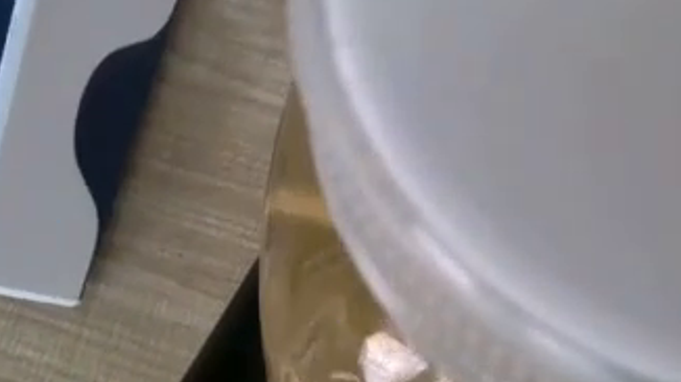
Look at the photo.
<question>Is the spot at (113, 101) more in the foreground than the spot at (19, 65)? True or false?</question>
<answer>False</answer>
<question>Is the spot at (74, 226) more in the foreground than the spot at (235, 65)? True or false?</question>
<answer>True</answer>
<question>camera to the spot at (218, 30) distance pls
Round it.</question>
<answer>About 22 centimetres.</answer>
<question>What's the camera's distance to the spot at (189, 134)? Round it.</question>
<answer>The spot at (189, 134) sits about 22 centimetres away.</answer>
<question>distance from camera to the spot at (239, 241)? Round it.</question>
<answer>It's 21 centimetres away.</answer>
